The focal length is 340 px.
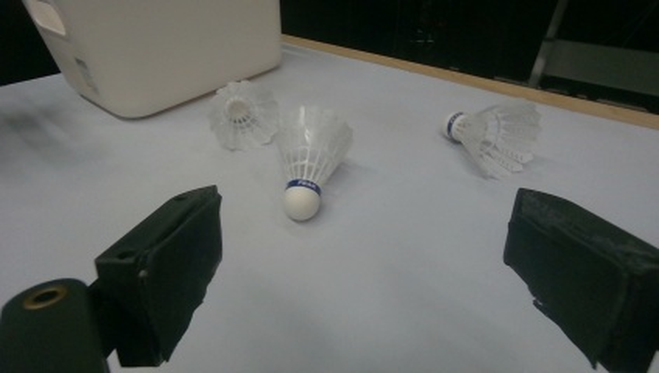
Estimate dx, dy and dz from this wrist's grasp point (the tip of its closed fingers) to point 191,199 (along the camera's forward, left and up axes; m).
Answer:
(-0.032, 0.041, 0.003)

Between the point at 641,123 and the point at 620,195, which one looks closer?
the point at 620,195

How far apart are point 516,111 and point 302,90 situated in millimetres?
252

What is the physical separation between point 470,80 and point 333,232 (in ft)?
1.281

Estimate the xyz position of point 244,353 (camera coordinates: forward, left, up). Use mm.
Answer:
(170, 42, -85)

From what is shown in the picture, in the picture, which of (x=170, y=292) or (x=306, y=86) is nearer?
(x=170, y=292)

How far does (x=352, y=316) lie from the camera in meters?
0.185

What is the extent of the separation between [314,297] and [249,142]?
177 mm

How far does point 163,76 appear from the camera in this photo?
0.356 m

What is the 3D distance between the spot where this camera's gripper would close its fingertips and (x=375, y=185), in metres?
0.166

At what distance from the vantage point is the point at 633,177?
27.9 centimetres

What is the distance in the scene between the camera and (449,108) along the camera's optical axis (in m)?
0.386

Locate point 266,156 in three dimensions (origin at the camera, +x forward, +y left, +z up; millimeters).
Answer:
(311, 57, 27)

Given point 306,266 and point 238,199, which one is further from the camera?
point 238,199

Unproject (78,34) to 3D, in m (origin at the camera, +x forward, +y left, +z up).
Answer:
(0.306, 0.228, 0.137)

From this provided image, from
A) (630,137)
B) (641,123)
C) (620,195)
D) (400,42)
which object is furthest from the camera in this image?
(400,42)

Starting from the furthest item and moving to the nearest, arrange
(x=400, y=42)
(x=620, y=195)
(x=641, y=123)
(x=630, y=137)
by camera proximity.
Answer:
(x=400, y=42) → (x=641, y=123) → (x=630, y=137) → (x=620, y=195)

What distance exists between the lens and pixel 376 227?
0.239 m

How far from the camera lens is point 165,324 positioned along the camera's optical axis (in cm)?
6.5

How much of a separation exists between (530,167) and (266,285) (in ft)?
0.802

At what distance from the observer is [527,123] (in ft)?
0.899

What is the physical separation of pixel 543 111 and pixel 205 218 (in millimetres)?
413

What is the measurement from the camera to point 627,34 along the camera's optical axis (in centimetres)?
139.2

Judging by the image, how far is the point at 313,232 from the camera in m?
0.236

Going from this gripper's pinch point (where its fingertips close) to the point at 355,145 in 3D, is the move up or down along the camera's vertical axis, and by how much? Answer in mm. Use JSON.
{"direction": "up", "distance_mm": 45}

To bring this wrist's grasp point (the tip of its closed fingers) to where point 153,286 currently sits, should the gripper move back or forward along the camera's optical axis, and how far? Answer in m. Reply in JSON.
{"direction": "back", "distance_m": 0.052}

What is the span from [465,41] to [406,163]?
177.3 cm
